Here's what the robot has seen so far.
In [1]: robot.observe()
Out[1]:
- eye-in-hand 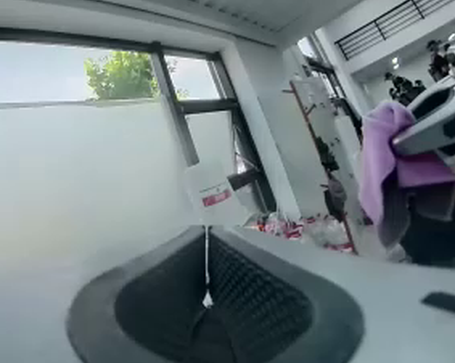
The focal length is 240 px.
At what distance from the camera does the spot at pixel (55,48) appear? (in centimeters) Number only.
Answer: 138
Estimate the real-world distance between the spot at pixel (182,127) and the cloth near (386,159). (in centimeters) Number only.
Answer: 201
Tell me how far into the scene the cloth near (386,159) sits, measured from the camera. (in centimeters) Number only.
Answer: 25
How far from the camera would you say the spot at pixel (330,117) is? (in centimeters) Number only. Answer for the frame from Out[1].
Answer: 290
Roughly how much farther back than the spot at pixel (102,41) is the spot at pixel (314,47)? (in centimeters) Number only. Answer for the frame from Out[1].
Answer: 453
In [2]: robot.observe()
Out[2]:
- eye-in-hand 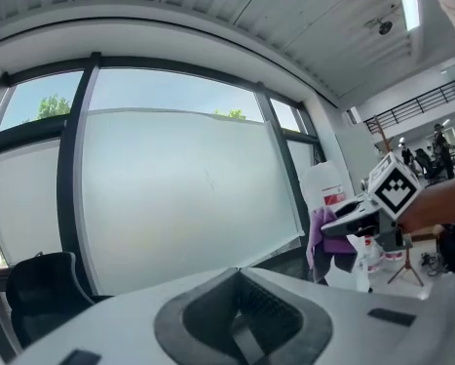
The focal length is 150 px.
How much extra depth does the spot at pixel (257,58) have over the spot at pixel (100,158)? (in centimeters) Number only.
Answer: 57
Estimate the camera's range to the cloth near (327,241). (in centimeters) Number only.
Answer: 25
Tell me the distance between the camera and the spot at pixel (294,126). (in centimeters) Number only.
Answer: 202
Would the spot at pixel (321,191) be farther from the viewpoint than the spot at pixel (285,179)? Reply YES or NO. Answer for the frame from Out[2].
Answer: NO
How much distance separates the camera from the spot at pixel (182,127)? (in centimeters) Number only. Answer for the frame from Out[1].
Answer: 211
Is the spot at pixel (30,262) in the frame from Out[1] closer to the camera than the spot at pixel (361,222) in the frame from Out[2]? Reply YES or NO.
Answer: NO
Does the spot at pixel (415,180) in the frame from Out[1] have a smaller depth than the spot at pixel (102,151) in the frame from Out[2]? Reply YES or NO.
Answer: YES
